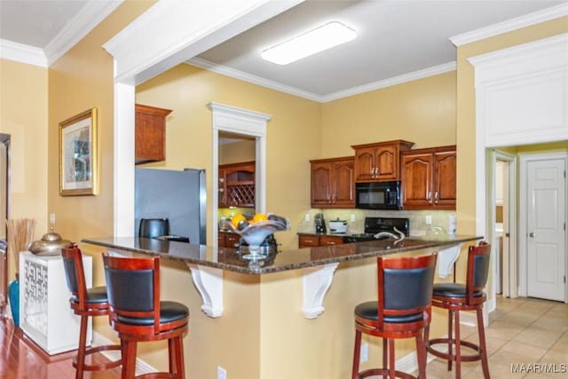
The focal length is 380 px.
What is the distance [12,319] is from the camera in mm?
4047

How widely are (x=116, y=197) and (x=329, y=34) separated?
252 cm

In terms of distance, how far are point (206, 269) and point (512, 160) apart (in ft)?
16.0

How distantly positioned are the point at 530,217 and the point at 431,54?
266 cm

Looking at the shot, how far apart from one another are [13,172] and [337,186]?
4.14 m

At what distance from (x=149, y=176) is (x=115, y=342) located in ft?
4.67

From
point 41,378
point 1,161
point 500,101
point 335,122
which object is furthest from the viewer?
point 335,122

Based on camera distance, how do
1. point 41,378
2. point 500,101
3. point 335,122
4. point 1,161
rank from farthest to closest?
point 335,122, point 1,161, point 500,101, point 41,378

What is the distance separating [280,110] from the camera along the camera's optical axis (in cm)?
584

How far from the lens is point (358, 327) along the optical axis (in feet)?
6.59

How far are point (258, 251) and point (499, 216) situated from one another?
18.0ft

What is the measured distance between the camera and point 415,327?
1.89 meters

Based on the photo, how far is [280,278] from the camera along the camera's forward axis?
6.42 feet

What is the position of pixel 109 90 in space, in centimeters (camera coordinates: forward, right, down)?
(323, -147, -84)

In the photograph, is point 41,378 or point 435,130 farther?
point 435,130

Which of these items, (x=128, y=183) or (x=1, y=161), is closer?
(x=128, y=183)

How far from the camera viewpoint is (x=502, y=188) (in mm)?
5363

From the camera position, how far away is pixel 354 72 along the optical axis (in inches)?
206

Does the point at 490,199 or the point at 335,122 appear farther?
the point at 335,122

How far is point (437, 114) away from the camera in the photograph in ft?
16.7

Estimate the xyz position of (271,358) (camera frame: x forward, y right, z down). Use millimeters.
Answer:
(1882, -63, 826)

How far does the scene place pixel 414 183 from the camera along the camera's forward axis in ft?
16.3

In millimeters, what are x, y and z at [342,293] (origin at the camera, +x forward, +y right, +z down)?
(2352, 356, 635)
